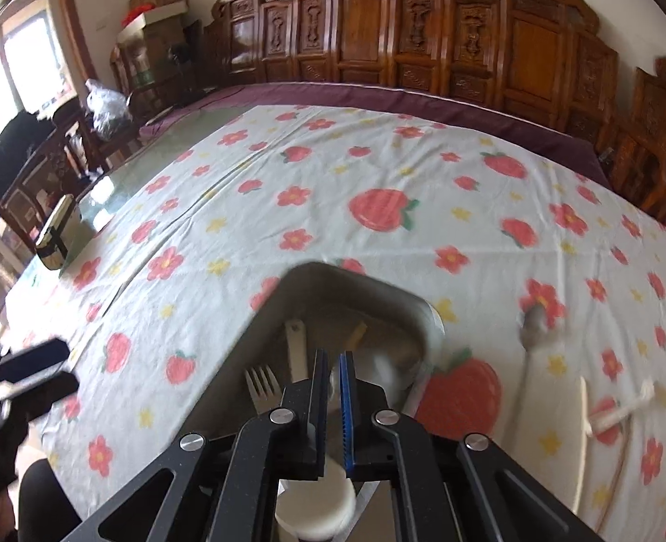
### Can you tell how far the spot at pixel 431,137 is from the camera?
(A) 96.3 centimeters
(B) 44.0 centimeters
B

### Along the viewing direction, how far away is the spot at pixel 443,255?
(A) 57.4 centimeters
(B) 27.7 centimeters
B

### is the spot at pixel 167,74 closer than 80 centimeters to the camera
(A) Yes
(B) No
B

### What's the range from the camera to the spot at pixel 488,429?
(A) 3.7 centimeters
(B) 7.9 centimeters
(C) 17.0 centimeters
C

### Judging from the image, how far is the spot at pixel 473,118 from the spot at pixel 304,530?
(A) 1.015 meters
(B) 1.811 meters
A

